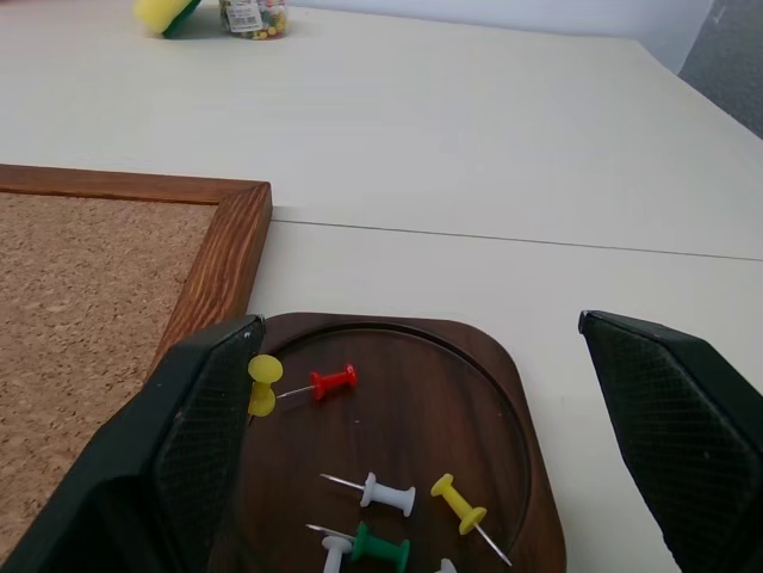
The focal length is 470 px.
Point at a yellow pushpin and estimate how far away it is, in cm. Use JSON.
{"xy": [266, 370], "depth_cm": 9.4}
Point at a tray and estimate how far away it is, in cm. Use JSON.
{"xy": [435, 406], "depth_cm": 14.0}
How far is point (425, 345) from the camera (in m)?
0.155
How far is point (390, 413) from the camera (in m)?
0.138
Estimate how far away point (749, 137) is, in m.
0.354
